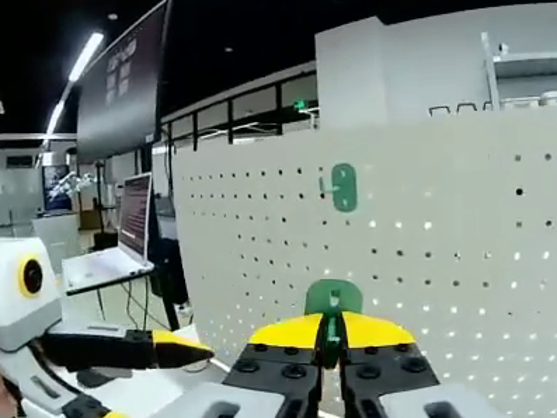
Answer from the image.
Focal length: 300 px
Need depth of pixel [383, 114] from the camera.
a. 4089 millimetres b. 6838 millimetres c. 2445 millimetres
c
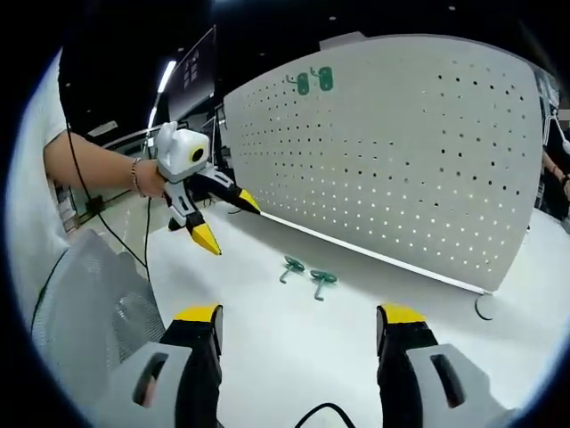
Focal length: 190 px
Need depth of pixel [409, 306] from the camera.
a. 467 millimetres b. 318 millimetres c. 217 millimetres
c
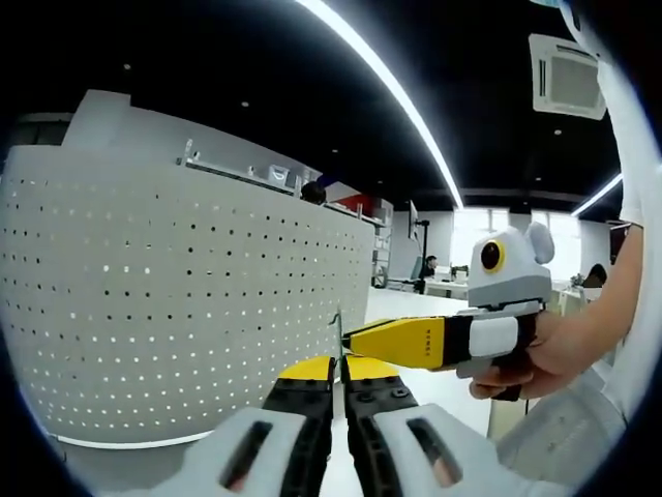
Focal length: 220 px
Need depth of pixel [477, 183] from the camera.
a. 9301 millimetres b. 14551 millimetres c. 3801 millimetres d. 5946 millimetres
c
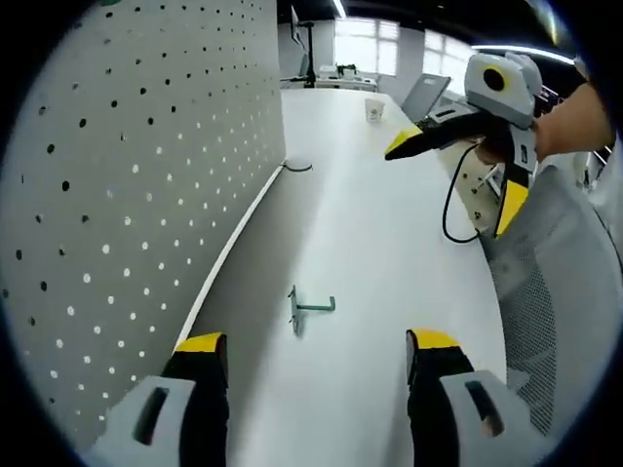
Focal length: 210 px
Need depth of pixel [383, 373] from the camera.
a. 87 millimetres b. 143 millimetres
b
